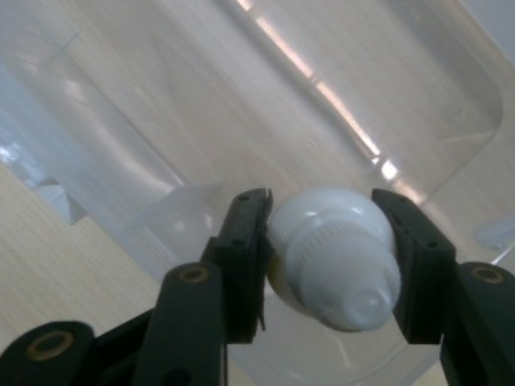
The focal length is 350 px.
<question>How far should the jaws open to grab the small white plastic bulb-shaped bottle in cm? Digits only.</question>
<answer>2.8</answer>
